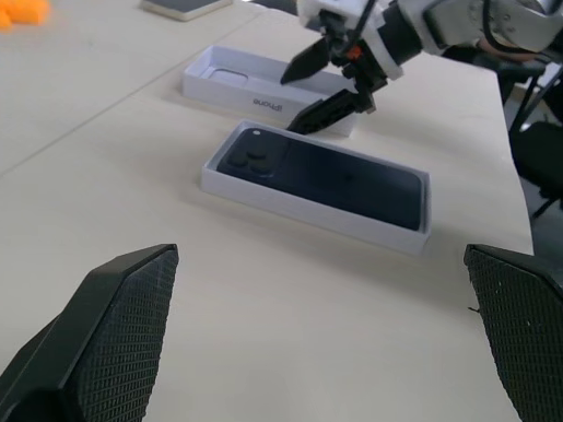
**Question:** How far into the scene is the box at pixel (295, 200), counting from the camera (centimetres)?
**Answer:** 30.1 centimeters.

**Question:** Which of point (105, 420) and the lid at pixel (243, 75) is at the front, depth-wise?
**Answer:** Point (105, 420).

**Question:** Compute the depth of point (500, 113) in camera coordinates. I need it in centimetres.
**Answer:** 52.8 centimeters.

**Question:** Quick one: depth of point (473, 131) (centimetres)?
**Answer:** 47.0 centimeters.

